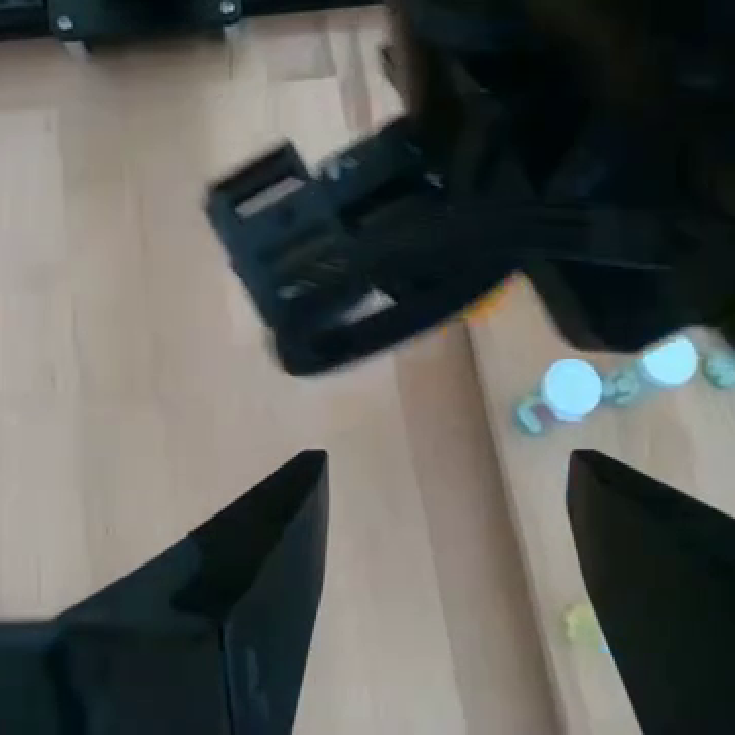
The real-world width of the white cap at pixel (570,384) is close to 2.6 cm.
